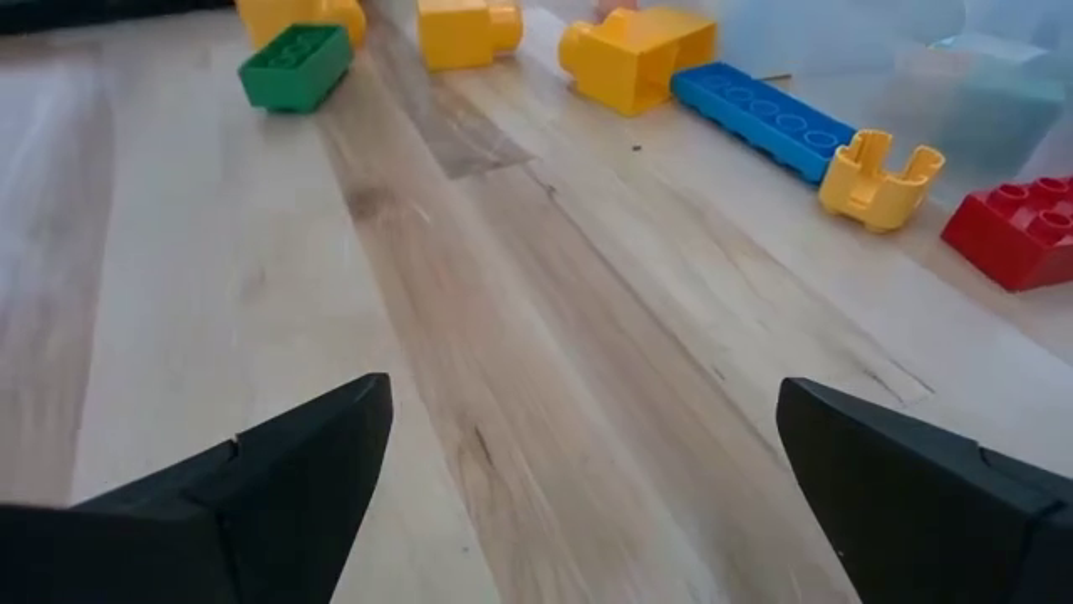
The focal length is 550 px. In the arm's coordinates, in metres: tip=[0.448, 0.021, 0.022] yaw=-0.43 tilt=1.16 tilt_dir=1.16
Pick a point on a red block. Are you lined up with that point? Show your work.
Red block: at (1008, 229)
Spot straight below the gripper: (587, 490)
Error right in the picture ≈ 0.143 m
Error up in the picture ≈ 0.081 m
Picture right, in the arm's axes = (cos(yaw), sin(yaw)) = (cos(-0.43), sin(-0.43)) = (0.909, -0.417)
Picture up, in the arm's axes = (-sin(yaw), cos(yaw)) = (0.417, 0.909)
Move = error right × picture right + error up × picture up = 0.143 × (0.909, -0.417) + 0.081 × (0.417, 0.909) = (0.164, 0.014) m
Target = tip + move = (0.448, 0.021) + (0.164, 0.014) = (0.612, 0.035) m
Distance to move = √(0.164² + 0.014²) = 0.165 m
Lined up (within 0.02 m)? 0.165 ≥ 0.02, so no
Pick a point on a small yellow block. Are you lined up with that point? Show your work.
Small yellow block: at (877, 195)
Spot straight below the gripper: (587, 490)
Error right in the picture ≈ 0.110 m
Error up in the picture ≈ 0.103 m
Picture right, in the arm's axes = (cos(yaw), sin(yaw)) = (cos(-0.43), sin(-0.43)) = (0.909, -0.417)
Picture up, in the arm's axes = (-sin(yaw), cos(yaw)) = (0.417, 0.909)
Move = error right × picture right + error up × picture up = 0.110 × (0.909, -0.417) + 0.103 × (0.417, 0.909) = (0.143, 0.048) m
Target = tip + move = (0.448, 0.021) + (0.143, 0.048) = (0.591, 0.069) m
Distance to move = √(0.143² + 0.048²) = 0.151 m
Lined up (within 0.02 m)? 0.151 ≥ 0.02, so no
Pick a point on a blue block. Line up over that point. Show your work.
Blue block: at (755, 109)
Spot straight below the gripper: (587, 490)
Error right in the picture ≈ 0.086 m
Error up in the picture ≈ 0.175 m
Picture right, in the arm's axes = (cos(yaw), sin(yaw)) = (cos(-0.43), sin(-0.43)) = (0.909, -0.417)
Picture up, in the arm's axes = (-sin(yaw), cos(yaw)) = (0.417, 0.909)
Move = error right × picture right + error up × picture up = 0.086 × (0.909, -0.417) + 0.175 × (0.417, 0.909) = (0.151, 0.123) m
Target = tip + move = (0.448, 0.021) + (0.151, 0.123) = (0.599, 0.144) m
Distance to move = √(0.151² + 0.123²) = 0.195 m
Lined up already (within 0.02 m)? 0.195 ≥ 0.02, so no
